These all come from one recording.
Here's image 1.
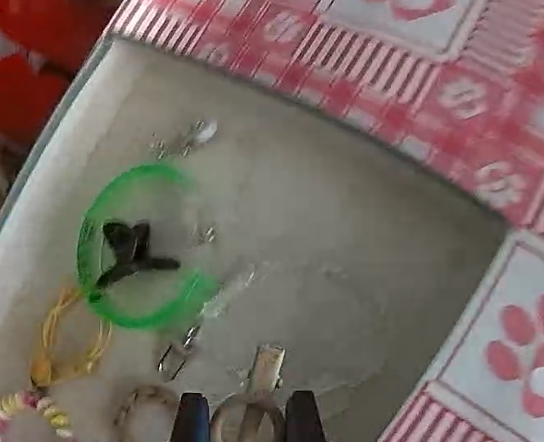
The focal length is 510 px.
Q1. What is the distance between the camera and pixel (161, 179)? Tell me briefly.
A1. 9.4 inches from the camera.

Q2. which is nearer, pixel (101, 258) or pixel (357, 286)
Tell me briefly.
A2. Pixel (357, 286).

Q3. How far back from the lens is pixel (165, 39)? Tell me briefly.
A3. Looks like 10.7 inches.

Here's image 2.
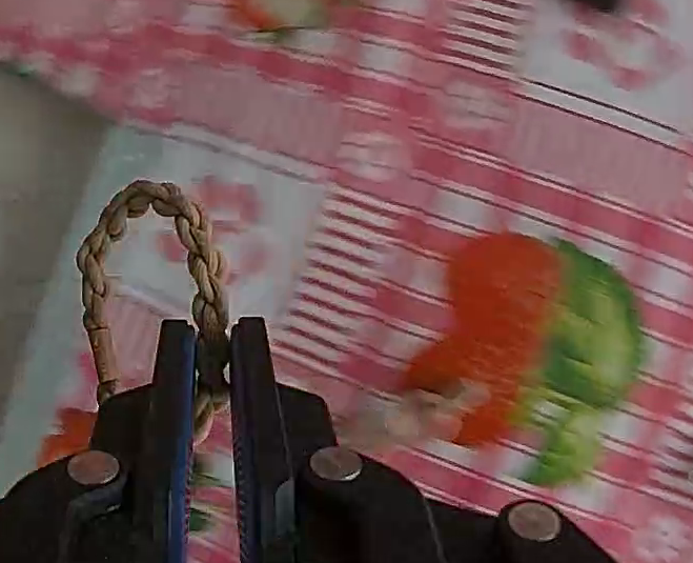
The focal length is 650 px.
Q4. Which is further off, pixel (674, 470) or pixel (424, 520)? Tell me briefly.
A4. It's pixel (674, 470).

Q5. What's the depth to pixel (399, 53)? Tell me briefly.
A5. Roughly 9.3 inches.

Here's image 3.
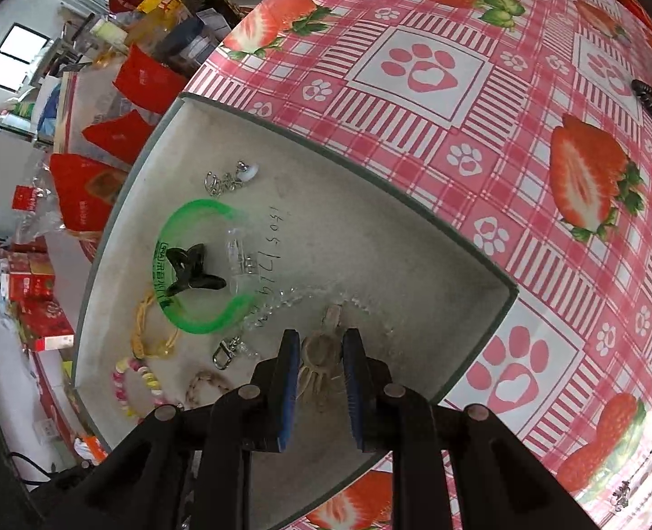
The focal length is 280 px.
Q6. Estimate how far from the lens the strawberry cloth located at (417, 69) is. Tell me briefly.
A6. 5.2 inches.

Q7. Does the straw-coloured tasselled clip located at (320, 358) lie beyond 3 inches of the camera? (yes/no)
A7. Yes

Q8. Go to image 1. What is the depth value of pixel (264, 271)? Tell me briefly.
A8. Roughly 8.2 inches from the viewpoint.

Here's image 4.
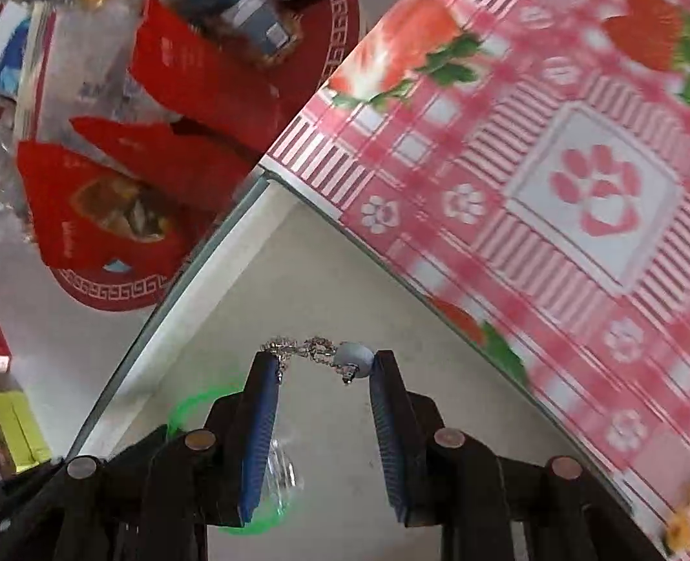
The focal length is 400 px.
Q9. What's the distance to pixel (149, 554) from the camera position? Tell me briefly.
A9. Looks like 1.7 inches.

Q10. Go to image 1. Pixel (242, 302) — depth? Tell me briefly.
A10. 8.2 inches, roughly.

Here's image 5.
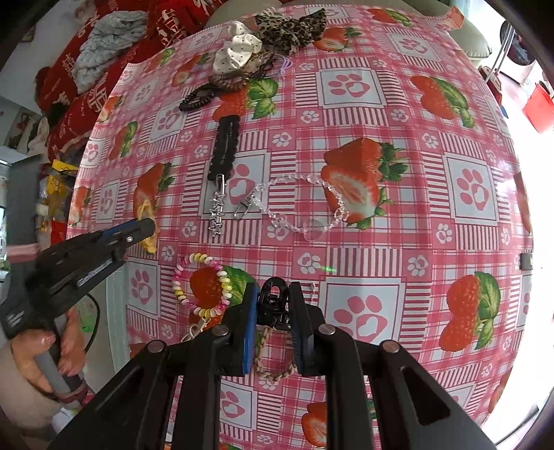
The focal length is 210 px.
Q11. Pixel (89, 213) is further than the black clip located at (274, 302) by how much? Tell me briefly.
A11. Roughly 7.6 inches.

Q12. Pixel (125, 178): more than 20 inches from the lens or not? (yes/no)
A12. No

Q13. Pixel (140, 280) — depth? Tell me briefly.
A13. Somewhere near 9.3 inches.

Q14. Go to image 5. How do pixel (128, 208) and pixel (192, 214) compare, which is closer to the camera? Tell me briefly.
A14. Closer: pixel (192, 214)

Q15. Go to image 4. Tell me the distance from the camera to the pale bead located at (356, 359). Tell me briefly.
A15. Its depth is about 5.0 inches.

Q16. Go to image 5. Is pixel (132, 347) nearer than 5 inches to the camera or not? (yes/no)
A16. No

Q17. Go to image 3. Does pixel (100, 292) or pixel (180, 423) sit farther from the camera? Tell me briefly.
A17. Pixel (100, 292).

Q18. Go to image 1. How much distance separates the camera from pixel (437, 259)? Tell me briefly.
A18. 7.3 inches from the camera.

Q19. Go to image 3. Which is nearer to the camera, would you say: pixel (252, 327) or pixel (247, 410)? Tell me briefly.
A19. Looks like pixel (247, 410).

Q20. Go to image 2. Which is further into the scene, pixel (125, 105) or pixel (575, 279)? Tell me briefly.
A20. Pixel (125, 105) lies farther out.

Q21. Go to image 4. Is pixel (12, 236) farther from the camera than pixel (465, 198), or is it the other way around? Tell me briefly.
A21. Probably pixel (12, 236).

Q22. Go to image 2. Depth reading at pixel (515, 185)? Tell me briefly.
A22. About 9.0 inches from the camera.

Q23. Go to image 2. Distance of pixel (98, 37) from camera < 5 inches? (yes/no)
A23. No

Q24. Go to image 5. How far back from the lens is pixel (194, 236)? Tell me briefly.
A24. It's roughly 8.6 inches from the lens.

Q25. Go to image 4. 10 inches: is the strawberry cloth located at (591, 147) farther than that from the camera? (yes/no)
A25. No

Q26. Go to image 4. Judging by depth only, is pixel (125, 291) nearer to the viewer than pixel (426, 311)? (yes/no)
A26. No

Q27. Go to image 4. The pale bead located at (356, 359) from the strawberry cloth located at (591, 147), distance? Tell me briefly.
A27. About 5.8 inches, straight-line.

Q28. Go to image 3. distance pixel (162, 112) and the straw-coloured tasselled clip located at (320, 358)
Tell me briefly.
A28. Somewhere around 14.4 inches.

